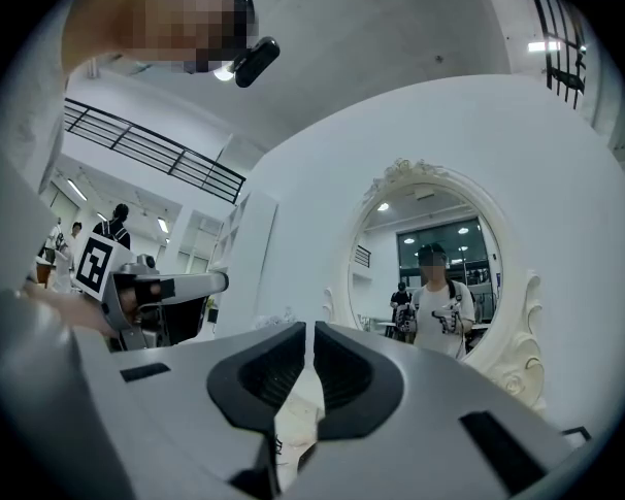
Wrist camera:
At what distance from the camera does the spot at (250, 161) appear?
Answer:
377 cm or so.
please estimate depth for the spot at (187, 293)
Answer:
Close to 13 cm.
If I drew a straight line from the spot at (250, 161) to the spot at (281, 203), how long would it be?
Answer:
I'd say 355 cm.
